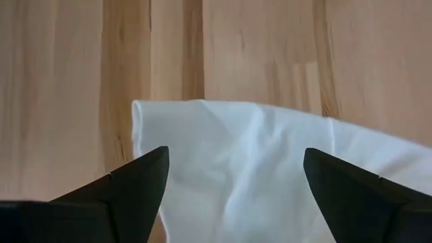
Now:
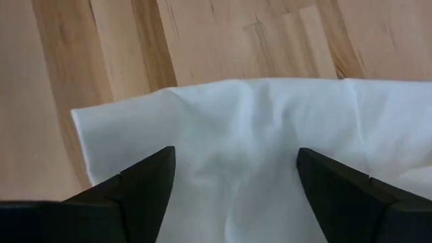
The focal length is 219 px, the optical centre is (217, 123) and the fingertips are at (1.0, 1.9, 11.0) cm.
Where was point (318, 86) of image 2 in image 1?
[309, 119]
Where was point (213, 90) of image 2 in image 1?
[234, 107]
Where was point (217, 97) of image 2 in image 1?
[236, 112]
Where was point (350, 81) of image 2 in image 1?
[330, 120]
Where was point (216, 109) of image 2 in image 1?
[233, 120]
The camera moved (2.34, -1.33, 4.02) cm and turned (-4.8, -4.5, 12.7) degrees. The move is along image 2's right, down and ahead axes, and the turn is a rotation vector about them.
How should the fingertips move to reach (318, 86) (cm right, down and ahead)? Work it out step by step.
Match in image 1: (309, 119)
Lens distortion: small, but there's too little parallax to triangulate reliably
Depth ≈ 12.0 cm
Right of the camera = (x − centre x) × depth ÷ focal length = (318 − 217) × 12.0 ÷ 219 = 5.5 cm
Down from the camera = (y − centre y) × depth ÷ focal length = (86 − 123) × 12.0 ÷ 219 = -2.0 cm
Offset = (right, down, depth) − fingertips = (5.5, -2.0, 12.0) − (1.0, 1.9, 11.0) = (4.5, -3.9, 1.0) cm
Would closing now pinch that exact spot? no
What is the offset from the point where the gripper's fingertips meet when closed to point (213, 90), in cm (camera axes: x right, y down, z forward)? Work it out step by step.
Match in image 1: (234, 107)
Lens distortion: small
Without the rotation = (234, 107) rotated by (4.8, 4.5, -12.7) degrees = (246, 83)
Parallax in x = 246 − 213 = 33 px
Pixels from centre = 246 − 217 = 29 px
Depth = (focal length × move right − pixels from centre × move ahead) ÷ parallax = (219 × 2.34 − 29 × 4.02) ÷ 33 = (512.46 − 116.58) ÷ 33 = 395.88 ÷ 33 = 12.0 cm
Right of the camera = (x − centre x) × depth ÷ focal length = (213 − 217) × 12.0 ÷ 219 = -0.2 cm
Down from the camera = (y − centre y) × depth ÷ focal length = (90 − 123) × 12.0 ÷ 219 = -1.8 cm
Offset = (right, down, depth) − fingertips = (-0.2, -1.8, 12.0) − (1.0, 1.9, 11.0) = (-1.2, -3.7, 1.0) cm
Would closing now pinch that exact spot? no
